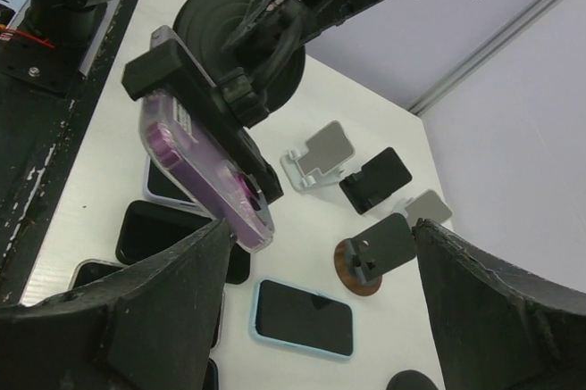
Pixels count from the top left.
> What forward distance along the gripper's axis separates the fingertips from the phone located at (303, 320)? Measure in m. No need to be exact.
About 0.09 m.
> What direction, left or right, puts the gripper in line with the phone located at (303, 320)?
The phone located at (303, 320)? left.
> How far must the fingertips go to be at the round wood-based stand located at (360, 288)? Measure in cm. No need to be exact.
The gap is 44 cm.
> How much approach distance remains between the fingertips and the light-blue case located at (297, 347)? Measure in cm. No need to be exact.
6 cm ahead.
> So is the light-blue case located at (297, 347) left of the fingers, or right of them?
Hmm, left.
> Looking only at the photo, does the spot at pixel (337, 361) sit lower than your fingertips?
Yes.
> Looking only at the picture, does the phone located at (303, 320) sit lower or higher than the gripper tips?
In the picture, the phone located at (303, 320) appears lower than the gripper tips.
